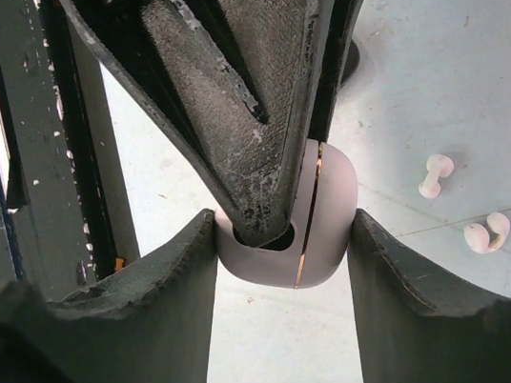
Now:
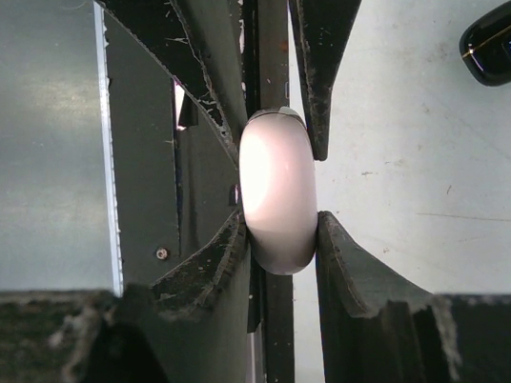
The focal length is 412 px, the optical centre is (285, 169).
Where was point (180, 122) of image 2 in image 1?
[9, 204]
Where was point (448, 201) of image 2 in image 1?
hidden
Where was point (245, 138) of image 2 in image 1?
moved
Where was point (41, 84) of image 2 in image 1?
out of view
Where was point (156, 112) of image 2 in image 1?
out of view
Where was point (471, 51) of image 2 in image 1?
hidden
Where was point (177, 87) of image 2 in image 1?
[1, 164]
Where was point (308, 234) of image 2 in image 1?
moved
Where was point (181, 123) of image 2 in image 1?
[11, 205]
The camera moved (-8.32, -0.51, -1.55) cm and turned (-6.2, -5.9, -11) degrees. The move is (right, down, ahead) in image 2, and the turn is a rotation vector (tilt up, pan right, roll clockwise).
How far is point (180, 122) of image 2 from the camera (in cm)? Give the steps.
In image 1: (9, 204)
Lens distortion: small
Corrected for the turn = (9, 204) rotated by (6.2, 5.9, 11) degrees = (68, 112)
Parallax in x = 68 − 180 = -112 px
Pixels from centre = 68 − 285 = -217 px
Depth = (focal length × move right − pixels from centre × move ahead) / parallax = (412 × (-8.32) − (-217) × (-1.55)) / (-112) = (-3427.84 − 336.35) / (-112) = -3764.19 / (-112) = 33.6 cm
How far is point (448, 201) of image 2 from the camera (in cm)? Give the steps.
In image 1: hidden, so can't triangulate
Depth by eye ≈ 28.9 cm
